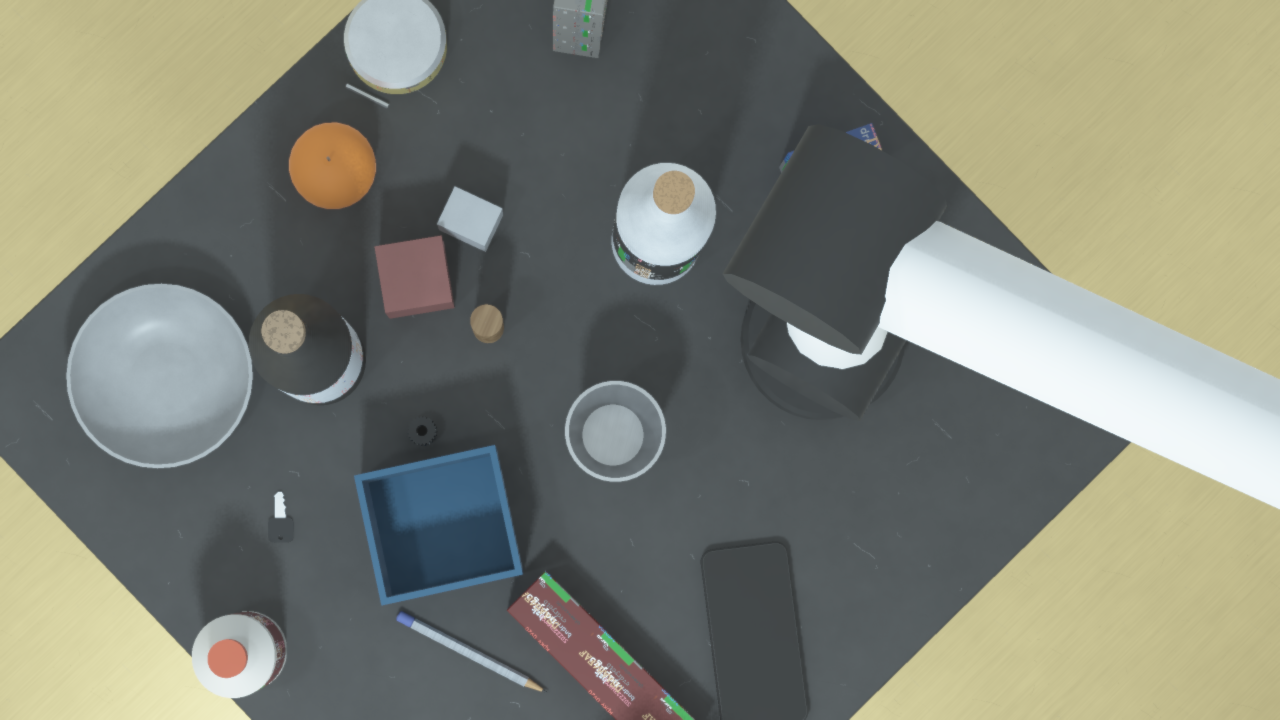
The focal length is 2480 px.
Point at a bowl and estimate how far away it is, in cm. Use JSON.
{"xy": [159, 375], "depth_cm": 206.9}
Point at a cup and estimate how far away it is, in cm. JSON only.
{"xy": [615, 431], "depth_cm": 208.0}
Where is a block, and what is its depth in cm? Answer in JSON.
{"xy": [470, 219], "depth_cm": 205.0}
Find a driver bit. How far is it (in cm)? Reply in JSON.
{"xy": [367, 95], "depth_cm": 209.2}
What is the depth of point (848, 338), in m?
1.565
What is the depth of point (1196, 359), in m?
1.615
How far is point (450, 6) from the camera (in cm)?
210.4
